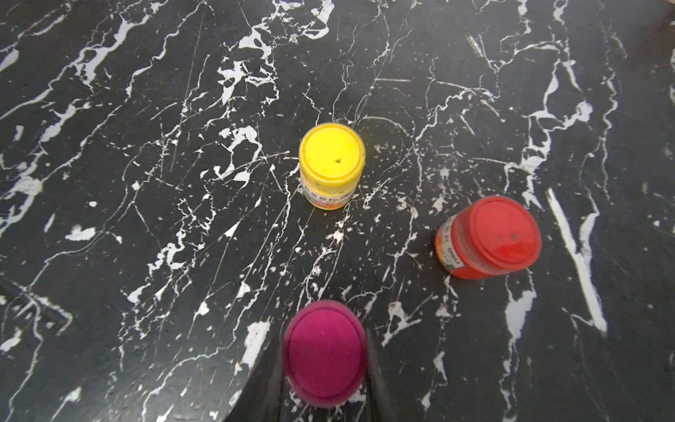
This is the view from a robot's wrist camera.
Assess if the yellow jar seen at (330, 160) is at a larger distance from the camera than the magenta paint jar seen at (325, 352). yes
I'm trying to figure out if the spot at pixel (444, 192) or the spot at pixel (97, 17) is closer to the camera. Which? the spot at pixel (444, 192)
From this vantage point, how far off is the spot at pixel (502, 16)? approximately 21.3 cm
